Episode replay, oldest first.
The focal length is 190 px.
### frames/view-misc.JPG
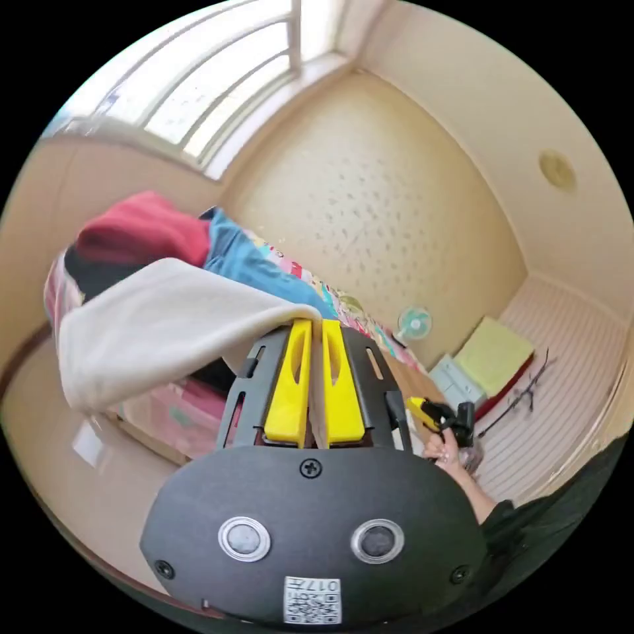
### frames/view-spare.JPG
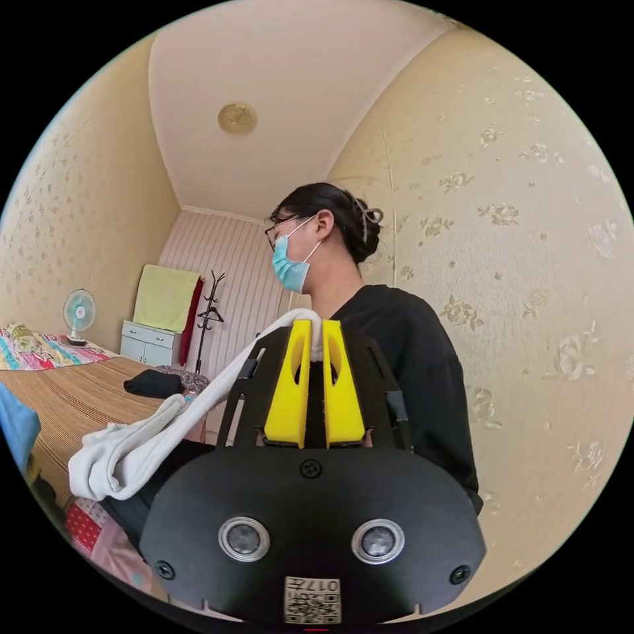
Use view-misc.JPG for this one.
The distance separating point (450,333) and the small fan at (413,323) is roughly 1.55m.
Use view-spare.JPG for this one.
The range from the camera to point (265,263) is 4.89m.
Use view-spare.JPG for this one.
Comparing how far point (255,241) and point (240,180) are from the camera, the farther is point (255,241).
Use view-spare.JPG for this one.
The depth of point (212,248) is 4.22m.
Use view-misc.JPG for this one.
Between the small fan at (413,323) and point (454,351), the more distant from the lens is point (454,351).
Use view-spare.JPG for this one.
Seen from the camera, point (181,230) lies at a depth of 3.77m.
